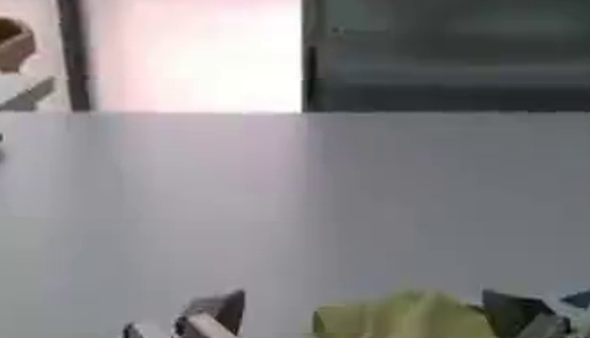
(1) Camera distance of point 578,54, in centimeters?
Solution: 127.0 centimeters
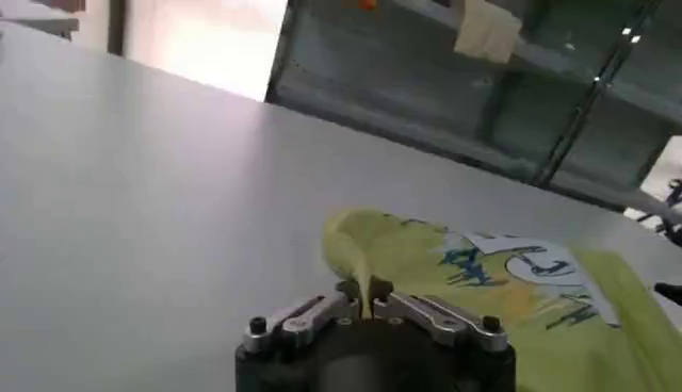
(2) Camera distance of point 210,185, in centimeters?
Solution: 28.6 centimeters
